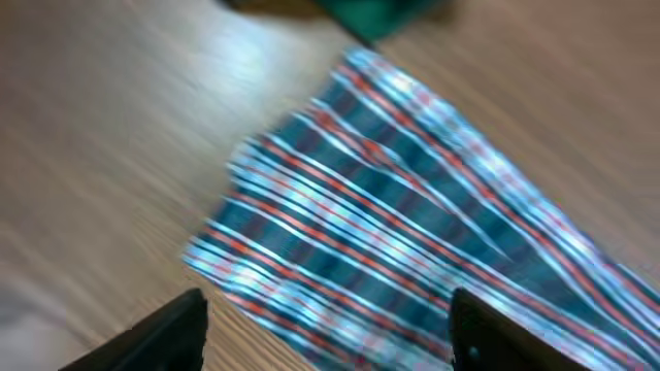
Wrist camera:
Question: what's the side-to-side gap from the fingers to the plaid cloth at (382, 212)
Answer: Right: 4.1 cm.

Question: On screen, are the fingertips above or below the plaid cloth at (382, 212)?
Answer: Below.

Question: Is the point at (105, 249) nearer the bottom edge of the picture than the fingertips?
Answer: No.

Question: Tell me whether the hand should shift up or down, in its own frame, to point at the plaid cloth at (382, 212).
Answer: Down.

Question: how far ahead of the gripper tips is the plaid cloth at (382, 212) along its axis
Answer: 16.2 cm.

